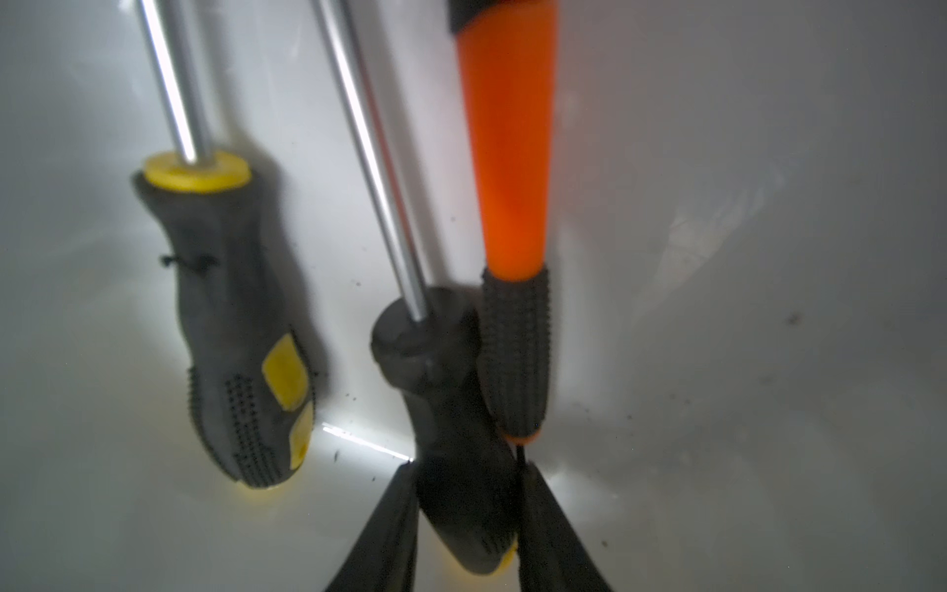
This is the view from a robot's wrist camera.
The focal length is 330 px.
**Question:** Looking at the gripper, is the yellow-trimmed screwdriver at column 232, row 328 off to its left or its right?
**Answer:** left

